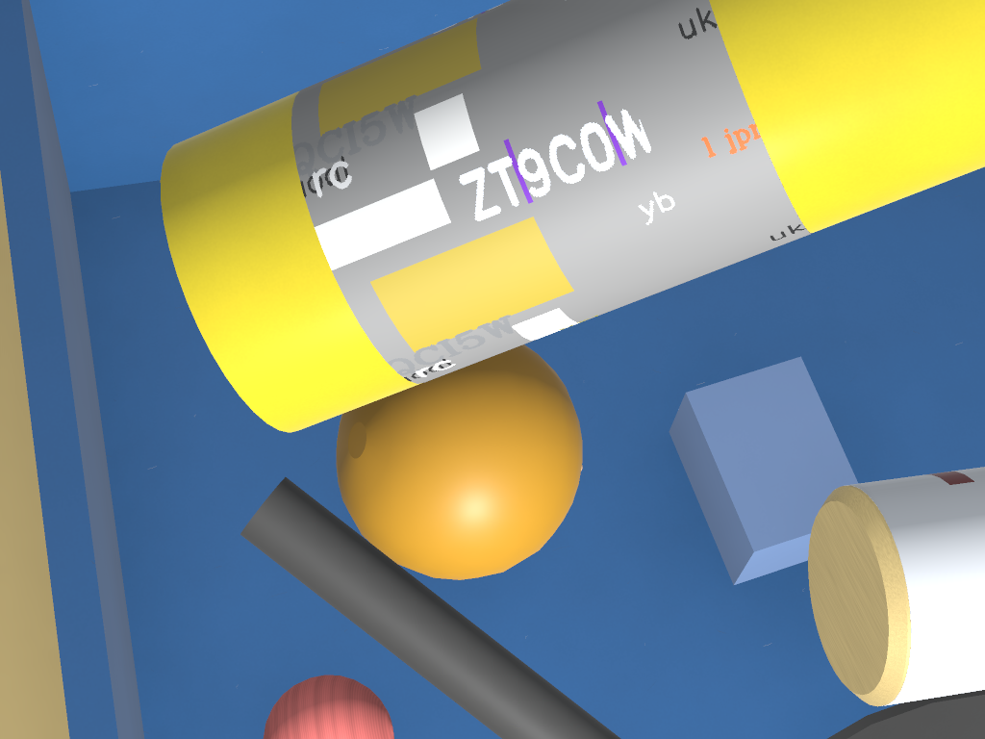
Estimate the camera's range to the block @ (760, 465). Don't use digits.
Six hundred seventy-four millimetres
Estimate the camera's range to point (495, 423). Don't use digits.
Five hundred ninety-eight millimetres
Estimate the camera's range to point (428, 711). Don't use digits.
Six hundred sixty-seven millimetres
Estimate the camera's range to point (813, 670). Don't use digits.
Six hundred eighty-three millimetres
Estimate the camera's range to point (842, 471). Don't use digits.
Six hundred seventy-five millimetres
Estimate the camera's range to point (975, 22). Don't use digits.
Five hundred three millimetres
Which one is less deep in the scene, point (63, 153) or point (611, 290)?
Point (611, 290)
